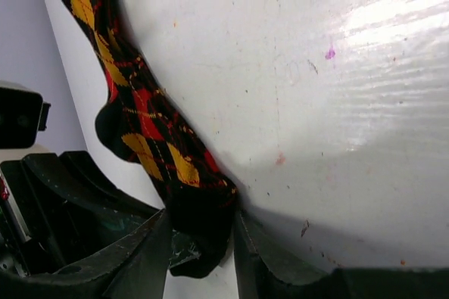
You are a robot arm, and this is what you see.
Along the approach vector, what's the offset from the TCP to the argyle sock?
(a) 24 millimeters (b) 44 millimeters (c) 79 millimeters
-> (c)
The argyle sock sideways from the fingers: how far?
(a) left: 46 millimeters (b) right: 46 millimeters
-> (a)
